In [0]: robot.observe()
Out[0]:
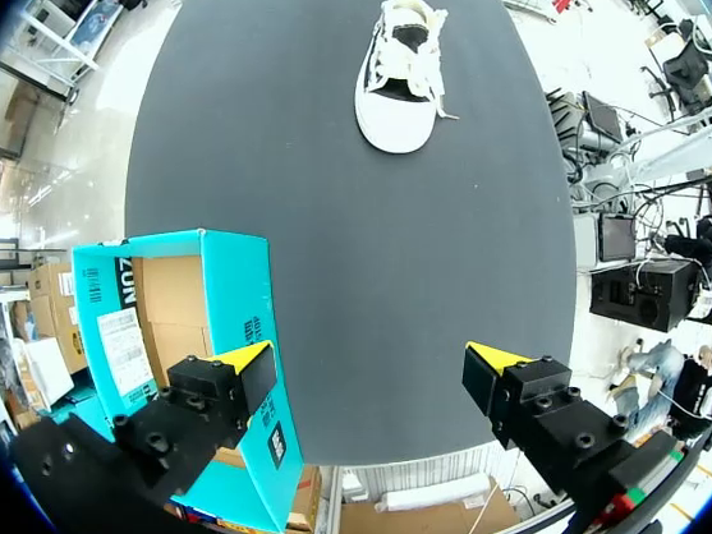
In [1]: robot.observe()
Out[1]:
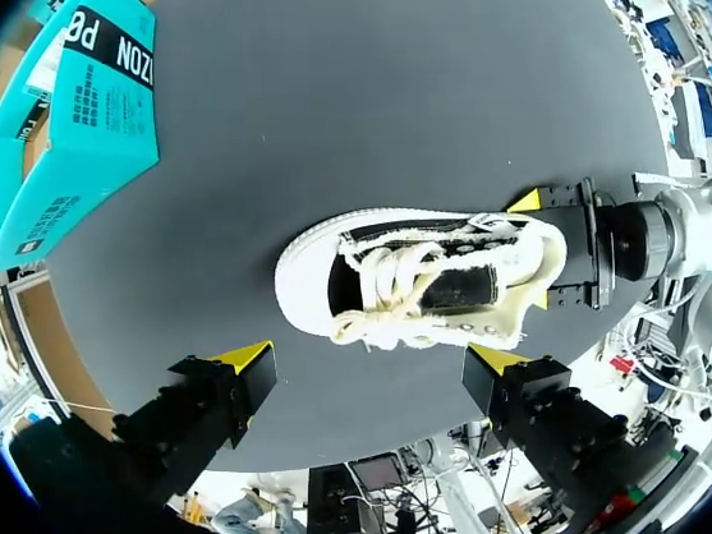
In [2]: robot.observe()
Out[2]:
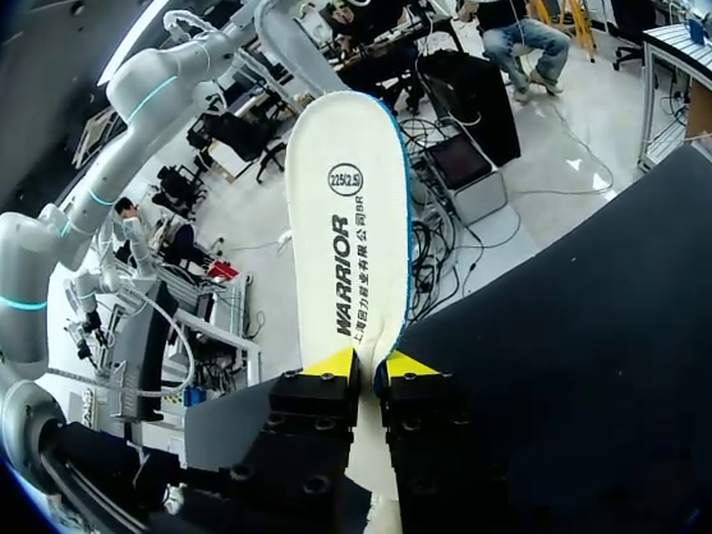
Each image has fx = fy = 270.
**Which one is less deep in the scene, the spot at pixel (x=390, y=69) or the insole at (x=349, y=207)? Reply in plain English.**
Comparing how far the spot at pixel (x=390, y=69) and the insole at (x=349, y=207) are from the camera, the nearer is the insole at (x=349, y=207).

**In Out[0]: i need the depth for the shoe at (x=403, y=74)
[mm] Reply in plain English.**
The shoe at (x=403, y=74) lies at roughly 231 mm from the camera.

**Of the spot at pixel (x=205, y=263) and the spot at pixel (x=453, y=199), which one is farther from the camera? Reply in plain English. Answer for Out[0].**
Ranking the spot at pixel (x=453, y=199) and the spot at pixel (x=205, y=263) by depth, the farther comes out as the spot at pixel (x=453, y=199).

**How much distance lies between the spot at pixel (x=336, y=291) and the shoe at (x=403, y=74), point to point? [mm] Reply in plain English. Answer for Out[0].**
Measured point to point, the spot at pixel (x=336, y=291) and the shoe at (x=403, y=74) are 258 mm apart.

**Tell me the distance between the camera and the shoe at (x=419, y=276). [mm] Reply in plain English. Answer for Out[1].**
Seen from the camera, the shoe at (x=419, y=276) lies at a depth of 162 mm.

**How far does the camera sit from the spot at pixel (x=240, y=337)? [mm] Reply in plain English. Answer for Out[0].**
Seen from the camera, the spot at pixel (x=240, y=337) lies at a depth of 221 mm.

